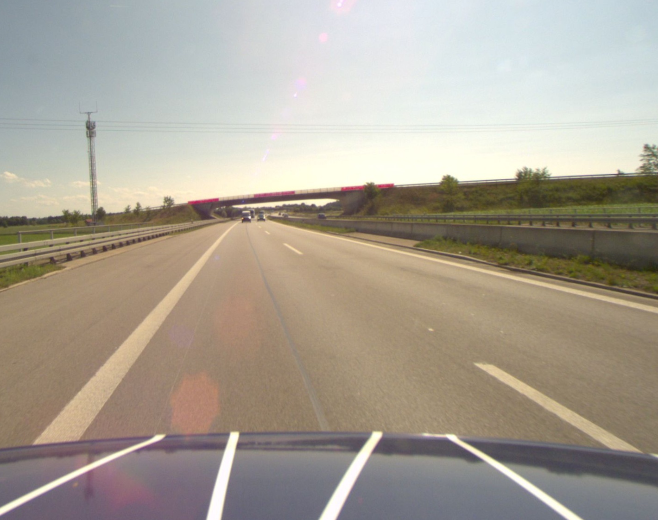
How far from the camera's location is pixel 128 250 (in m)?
18.9

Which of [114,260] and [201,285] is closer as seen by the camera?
[201,285]

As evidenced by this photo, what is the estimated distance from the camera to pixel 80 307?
7.30 m

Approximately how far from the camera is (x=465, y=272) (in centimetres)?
1202

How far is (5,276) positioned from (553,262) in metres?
14.3

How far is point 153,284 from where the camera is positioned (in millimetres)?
9734

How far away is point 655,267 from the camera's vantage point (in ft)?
33.1

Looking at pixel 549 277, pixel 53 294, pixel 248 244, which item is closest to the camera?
pixel 53 294

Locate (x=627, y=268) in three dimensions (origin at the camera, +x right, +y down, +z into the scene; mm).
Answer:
(6075, 103, 10603)

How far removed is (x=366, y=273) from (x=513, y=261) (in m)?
4.14

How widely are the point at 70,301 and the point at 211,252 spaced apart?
1029 centimetres

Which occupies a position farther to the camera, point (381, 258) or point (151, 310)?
point (381, 258)

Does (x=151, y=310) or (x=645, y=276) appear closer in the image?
(x=151, y=310)

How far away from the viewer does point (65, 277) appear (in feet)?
35.0

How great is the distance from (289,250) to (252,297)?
10418 mm

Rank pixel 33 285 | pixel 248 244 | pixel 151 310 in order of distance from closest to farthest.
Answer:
pixel 151 310 < pixel 33 285 < pixel 248 244

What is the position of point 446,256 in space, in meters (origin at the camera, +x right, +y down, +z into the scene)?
(3.67, -0.19, 15.30)

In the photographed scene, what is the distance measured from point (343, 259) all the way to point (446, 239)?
516 cm

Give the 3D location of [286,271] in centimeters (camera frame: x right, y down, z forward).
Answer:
(-128, 33, 1208)

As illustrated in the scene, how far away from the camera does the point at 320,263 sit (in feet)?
46.1

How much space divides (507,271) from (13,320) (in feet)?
37.4

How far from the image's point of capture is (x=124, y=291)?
8960 millimetres

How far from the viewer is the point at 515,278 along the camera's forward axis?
37.0ft
